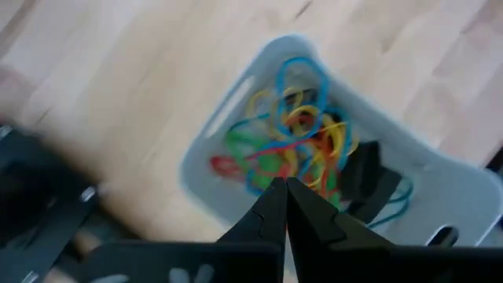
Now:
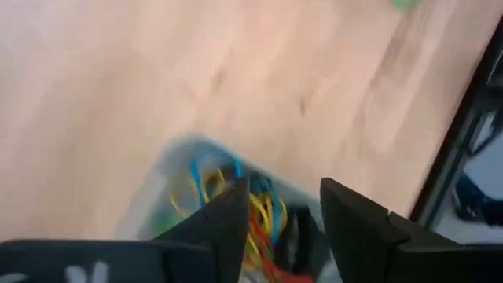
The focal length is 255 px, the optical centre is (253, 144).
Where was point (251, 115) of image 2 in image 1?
[332, 47]
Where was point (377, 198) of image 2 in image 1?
[447, 149]
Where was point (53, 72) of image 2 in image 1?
out of view
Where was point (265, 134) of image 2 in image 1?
[342, 67]
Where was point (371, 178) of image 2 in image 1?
[444, 128]
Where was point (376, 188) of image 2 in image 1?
[448, 138]
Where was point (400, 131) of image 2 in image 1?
[486, 84]
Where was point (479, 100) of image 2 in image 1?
out of view
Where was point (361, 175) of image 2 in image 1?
[434, 123]
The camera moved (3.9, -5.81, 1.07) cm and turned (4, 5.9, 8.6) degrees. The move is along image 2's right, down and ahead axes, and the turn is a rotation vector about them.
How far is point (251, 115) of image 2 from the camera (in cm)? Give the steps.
In image 1: (332, 47)
Lens distortion: small
Corrected for the turn = (332, 47) rotated by (-4, -5.9, -8.6) degrees = (289, 61)
Shift in y = 61 - 115 = -54 px
Pixels from centre = 61 - 144 = -83 px
Depth = (focal length * move down - pixels from centre * move ahead) / shift = (255 * (-5.81) - (-83) * 1.07) / (-54) = (-1481.55 - (-88.81)) / (-54) = -1392.74 / (-54) = 25.8 cm
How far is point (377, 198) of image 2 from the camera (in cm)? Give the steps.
In image 1: (447, 149)
Lens distortion: small
Corrected for the turn = (447, 149) rotated by (-4, -5.9, -8.6) degrees = (408, 141)
Shift in y = 141 - 198 = -57 px
Pixels from centre = 141 - 144 = -3 px
Depth = (focal length * move down - pixels from centre * move ahead) / shift = (255 * (-5.81) - (-3) * 1.07) / (-57) = (-1481.55 - (-3.21)) / (-57) = -1478.34 / (-57) = 25.9 cm
